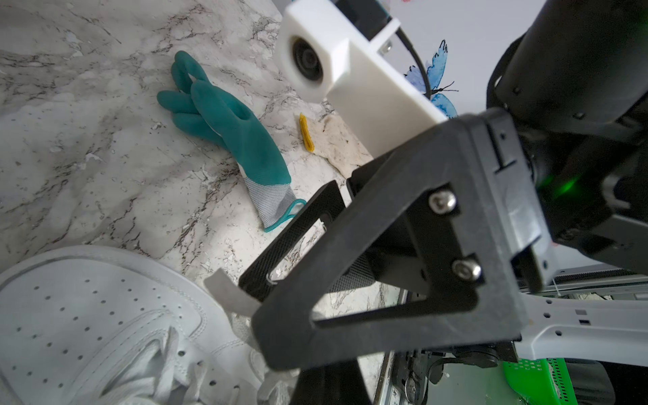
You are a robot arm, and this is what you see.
In terms of distance from the camera, by what margin does the spot at pixel (x=394, y=387) exceed the spot at pixel (x=481, y=280)? Use a full sentence.
From the viewpoint, the spot at pixel (x=394, y=387) is farther than the spot at pixel (x=481, y=280) by approximately 27 cm.
Which is the closer of the two, the spot at pixel (x=180, y=106) or the spot at pixel (x=114, y=237)? Use a full sentence.
Out of the spot at pixel (x=180, y=106) and the spot at pixel (x=114, y=237), closest to the camera is the spot at pixel (x=114, y=237).
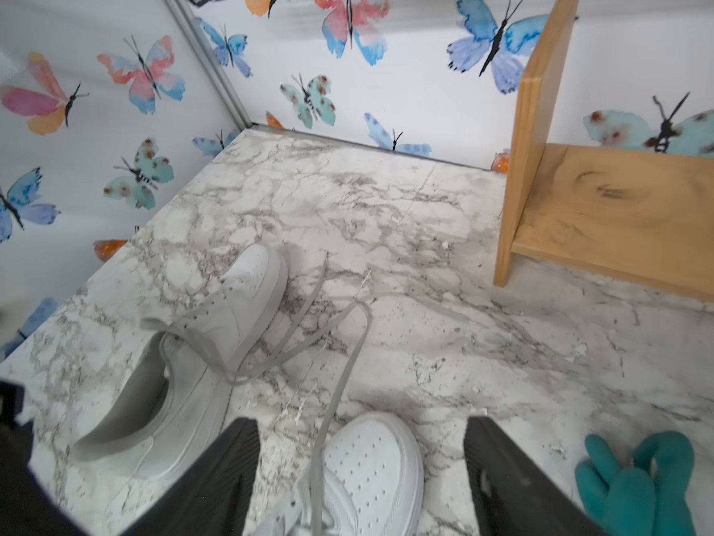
In terms of distance from the camera, by what margin does the spot at pixel (x=93, y=185) exceed the spot at pixel (x=524, y=97)? Use a full sentence.
From the viewpoint, the spot at pixel (x=93, y=185) is farther than the spot at pixel (x=524, y=97) by approximately 40 cm.
Which is the closer of the two, the spot at pixel (x=259, y=179) or the spot at pixel (x=454, y=85)? Use a full sentence.
Out of the spot at pixel (x=259, y=179) and the spot at pixel (x=454, y=85), closest to the camera is the spot at pixel (x=454, y=85).
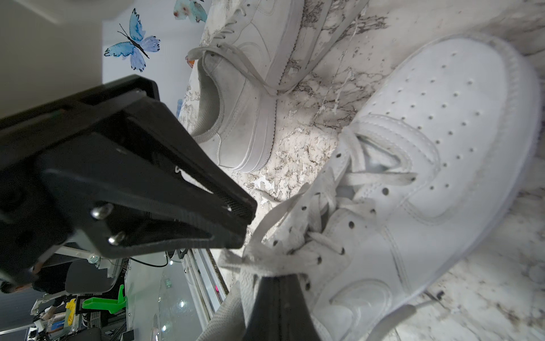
In terms of distance from the camera, by what margin does the spot at pixel (x=213, y=62) exceed the spot at pixel (x=408, y=114)? Use a full sentence.
From the viewpoint, the spot at pixel (x=213, y=62) is farther than the spot at pixel (x=408, y=114) by approximately 11 cm.
Which is the closer of the two, the spot at pixel (x=342, y=30) or the spot at pixel (x=128, y=87)? Use a full sentence.
Out of the spot at pixel (x=342, y=30) and the spot at pixel (x=128, y=87), closest to the camera is the spot at pixel (x=128, y=87).
